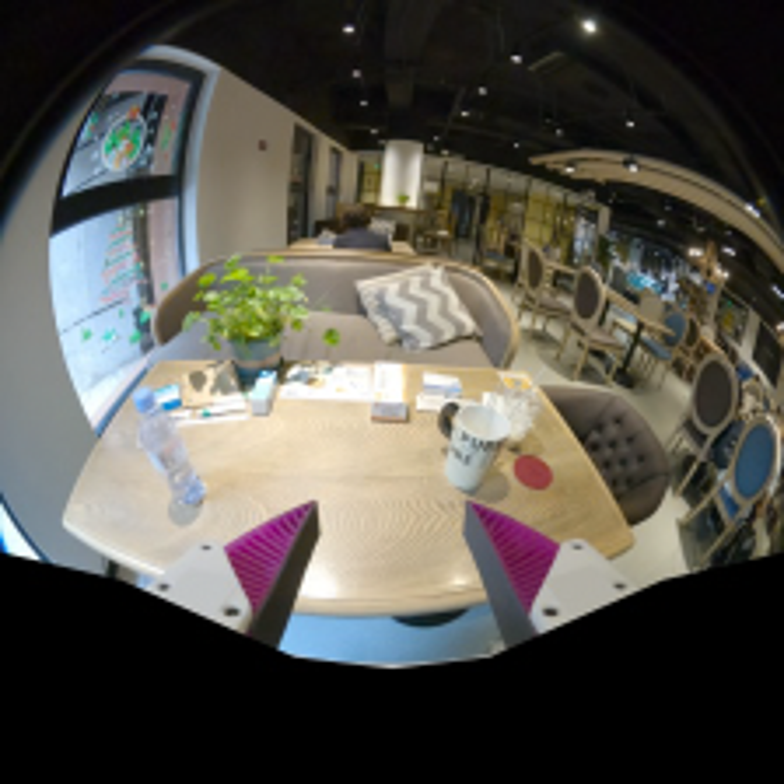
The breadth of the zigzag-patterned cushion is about 45.9 cm.
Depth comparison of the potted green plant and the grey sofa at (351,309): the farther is the grey sofa.
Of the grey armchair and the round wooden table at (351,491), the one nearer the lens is the round wooden table.
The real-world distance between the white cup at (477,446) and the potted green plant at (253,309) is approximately 52.3 cm.
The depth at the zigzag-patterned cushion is 141.3 cm.
